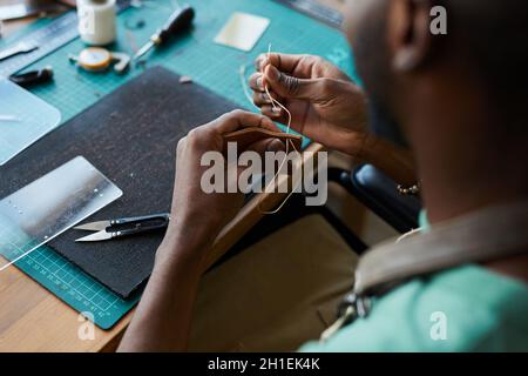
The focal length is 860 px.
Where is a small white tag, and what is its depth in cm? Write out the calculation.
Pixel: (242, 31)
Edges: (215, 41), (269, 20)
Span in pixels = sqrt((269 - 215)^2 + (41 - 20)^2) = 58 px
Actual span ≈ 8.1 cm
Distance from the camera = focal length * actual span / span in pixels = 860 * 8.1 / 58 = 120.1 cm
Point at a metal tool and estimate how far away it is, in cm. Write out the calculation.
Pixel: (123, 227)
Edges: (75, 240), (169, 220)
Span in pixels = sqrt((169 - 75)^2 + (240 - 220)^2) = 96 px
Actual span ≈ 10.4 cm
Distance from the camera = focal length * actual span / span in pixels = 860 * 10.4 / 96 = 93.2 cm
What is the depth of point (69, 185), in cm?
98.0
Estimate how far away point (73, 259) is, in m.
0.914
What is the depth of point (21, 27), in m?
1.167
